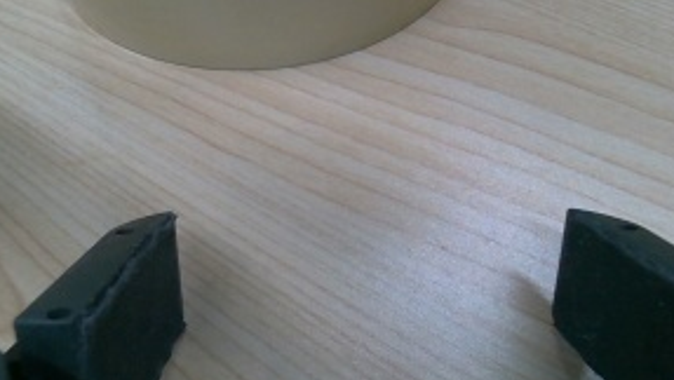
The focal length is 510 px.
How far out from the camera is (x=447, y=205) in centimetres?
11.6

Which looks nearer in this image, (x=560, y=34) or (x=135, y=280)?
(x=135, y=280)

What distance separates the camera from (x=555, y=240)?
0.11 m

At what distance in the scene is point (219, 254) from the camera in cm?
10.9

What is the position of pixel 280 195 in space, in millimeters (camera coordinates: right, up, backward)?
(-13, -1, -117)

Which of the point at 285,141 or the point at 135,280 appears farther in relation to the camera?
the point at 285,141

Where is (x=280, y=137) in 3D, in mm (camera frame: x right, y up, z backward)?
(-14, 13, -125)

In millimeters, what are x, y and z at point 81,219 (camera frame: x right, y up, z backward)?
(-57, -7, -113)

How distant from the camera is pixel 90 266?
0.07m

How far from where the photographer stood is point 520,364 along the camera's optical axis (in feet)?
0.32

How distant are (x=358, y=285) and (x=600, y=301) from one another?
0.149 feet

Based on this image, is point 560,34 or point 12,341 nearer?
point 12,341

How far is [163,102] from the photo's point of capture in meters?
0.13

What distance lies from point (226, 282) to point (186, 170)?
0.100ft

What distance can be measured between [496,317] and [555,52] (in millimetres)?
78

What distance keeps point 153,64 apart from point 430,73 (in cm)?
7.4

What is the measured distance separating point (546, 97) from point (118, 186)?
0.354ft

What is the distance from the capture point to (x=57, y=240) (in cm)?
11.0

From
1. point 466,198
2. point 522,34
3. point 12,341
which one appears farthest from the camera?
point 522,34

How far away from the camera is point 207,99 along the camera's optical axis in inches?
5.15

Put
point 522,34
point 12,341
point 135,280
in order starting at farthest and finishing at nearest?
1. point 522,34
2. point 12,341
3. point 135,280

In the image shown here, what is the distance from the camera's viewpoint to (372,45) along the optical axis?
141 mm
